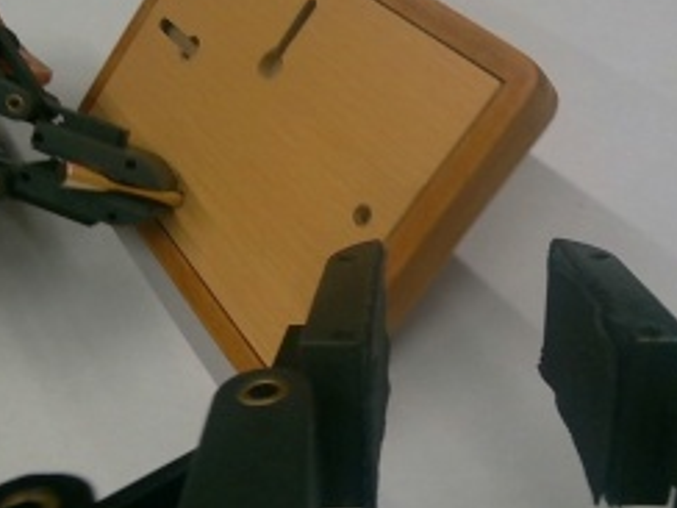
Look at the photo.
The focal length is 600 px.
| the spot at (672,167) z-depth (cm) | 21 |
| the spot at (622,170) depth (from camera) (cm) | 22 |
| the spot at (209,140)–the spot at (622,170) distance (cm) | 15 |
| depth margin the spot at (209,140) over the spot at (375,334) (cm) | 13 |
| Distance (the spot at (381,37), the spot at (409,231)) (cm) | 6 |
